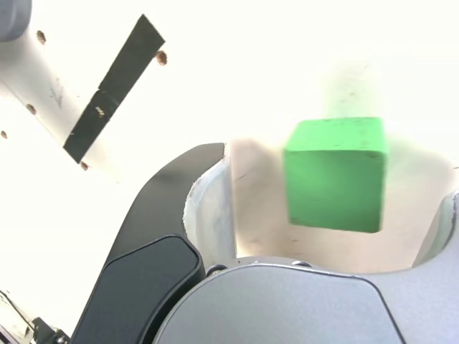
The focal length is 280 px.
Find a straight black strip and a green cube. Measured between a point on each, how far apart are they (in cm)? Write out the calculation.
Straight black strip: at (111, 89), depth ≈ 19.3 cm
Green cube: at (336, 173), depth ≈ 11.6 cm
Difference in the image plane ≈ 13.8 cm
Depth difference = 19.3 − 11.6 = 7.7 cm
Total distance = √(difference in the image plane² + depth difference²) = √(13.8² + 7.7²) = 15.8 cm
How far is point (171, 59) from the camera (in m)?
0.16
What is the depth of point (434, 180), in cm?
13.8
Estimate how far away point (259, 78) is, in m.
0.15
